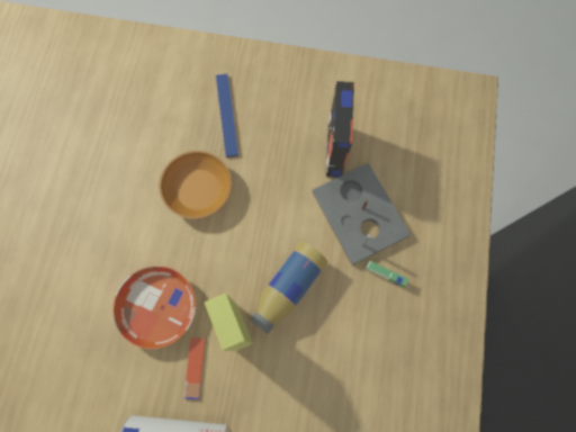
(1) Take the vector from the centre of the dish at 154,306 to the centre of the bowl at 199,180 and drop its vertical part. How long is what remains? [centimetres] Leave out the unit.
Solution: 17.0
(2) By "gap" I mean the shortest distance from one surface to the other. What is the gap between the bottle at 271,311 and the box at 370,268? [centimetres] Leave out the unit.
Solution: 5.2
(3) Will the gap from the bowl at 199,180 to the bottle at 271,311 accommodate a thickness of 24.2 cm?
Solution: No
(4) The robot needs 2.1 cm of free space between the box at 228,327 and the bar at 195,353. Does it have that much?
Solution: Yes
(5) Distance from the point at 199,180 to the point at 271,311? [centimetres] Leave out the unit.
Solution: 21.5
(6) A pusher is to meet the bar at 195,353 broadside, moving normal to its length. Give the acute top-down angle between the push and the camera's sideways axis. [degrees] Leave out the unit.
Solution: 2
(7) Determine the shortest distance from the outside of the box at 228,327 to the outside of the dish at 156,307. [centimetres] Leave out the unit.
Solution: 3.0
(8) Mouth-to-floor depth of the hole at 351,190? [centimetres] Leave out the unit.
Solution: 1.1
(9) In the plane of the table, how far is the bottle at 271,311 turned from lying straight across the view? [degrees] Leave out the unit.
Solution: 53
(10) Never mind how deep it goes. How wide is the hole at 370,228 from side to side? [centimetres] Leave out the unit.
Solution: 2.8
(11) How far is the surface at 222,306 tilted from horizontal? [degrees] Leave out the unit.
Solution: 1
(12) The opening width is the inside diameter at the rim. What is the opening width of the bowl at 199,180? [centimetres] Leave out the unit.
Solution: 9.3
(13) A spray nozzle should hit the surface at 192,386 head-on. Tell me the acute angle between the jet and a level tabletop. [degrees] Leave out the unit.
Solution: 89
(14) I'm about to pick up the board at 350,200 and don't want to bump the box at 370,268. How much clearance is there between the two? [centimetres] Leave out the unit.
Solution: 0.7
